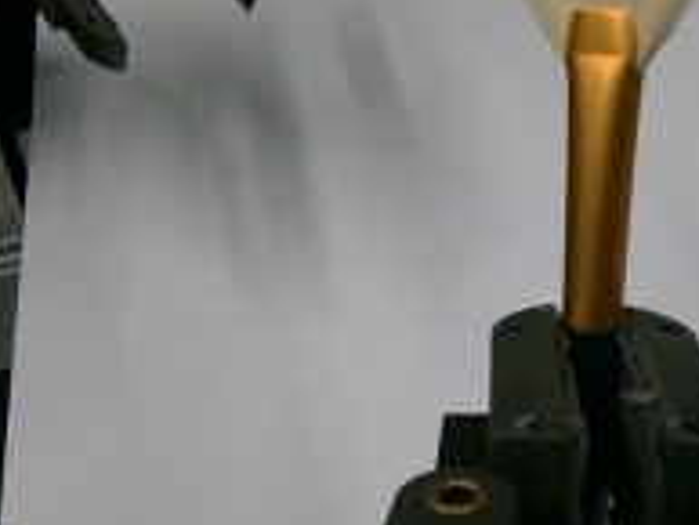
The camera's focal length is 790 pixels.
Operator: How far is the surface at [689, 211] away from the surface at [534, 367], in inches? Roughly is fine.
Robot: 10in.
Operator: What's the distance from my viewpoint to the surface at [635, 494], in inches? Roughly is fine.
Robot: 3in.
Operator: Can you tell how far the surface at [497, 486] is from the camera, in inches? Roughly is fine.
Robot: 3in.
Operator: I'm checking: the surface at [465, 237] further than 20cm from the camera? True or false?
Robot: True.
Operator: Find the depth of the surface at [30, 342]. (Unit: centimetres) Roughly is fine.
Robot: 34cm.
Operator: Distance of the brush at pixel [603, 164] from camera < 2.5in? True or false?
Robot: False.
